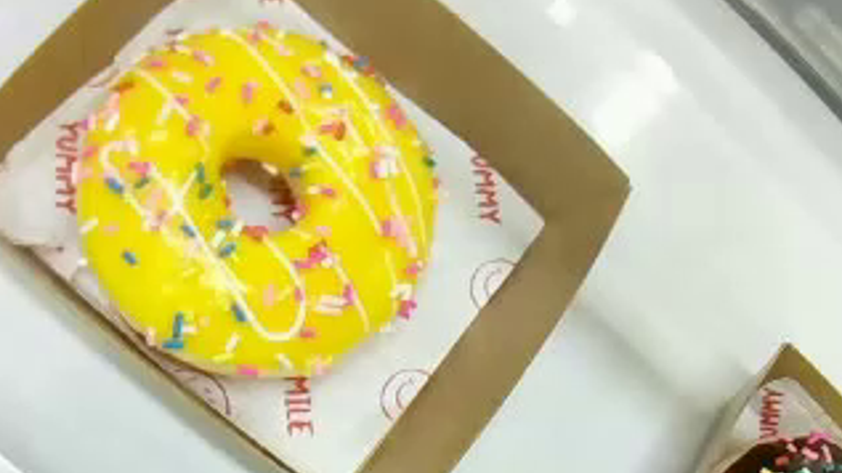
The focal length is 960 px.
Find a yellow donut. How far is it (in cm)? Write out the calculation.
Location: (240, 298)
Edges: (78, 200), (434, 200)
Apparent size = 434 - 78 = 356 px
Actual size ≈ 9.0 cm
Depth = focal length · actual size / apparent size = 960 · 9.0 / 356 = 24.3 cm
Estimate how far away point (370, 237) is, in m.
0.233
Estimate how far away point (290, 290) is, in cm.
22.7
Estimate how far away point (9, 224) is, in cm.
23.1
